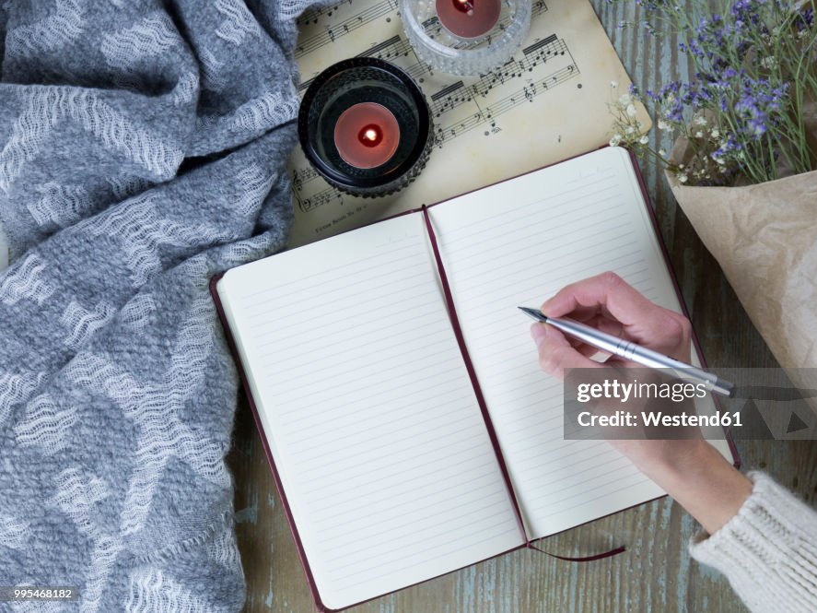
In the real world, how long is the lined notebook page at <367, 412>?
[a] 38.6 cm
[b] 21.0 cm
b

What's the physical length of the silver pen?
[a] 24.4 cm
[b] 12.0 cm
b

How broad is the lined notebook page at <367, 412>?
[a] 7.7 cm
[b] 12.4 cm
b

Tell me if the red candle at <366, 135> would slide into a 2.5 cm opening without touching the sides.
[a] Yes
[b] No
b

For the glass candle holder at <365, 127>, is its width over 20 cm?
[a] Yes
[b] No
b

Estimate the silver pen's real width, not how big it looks in the image.
0.8 cm

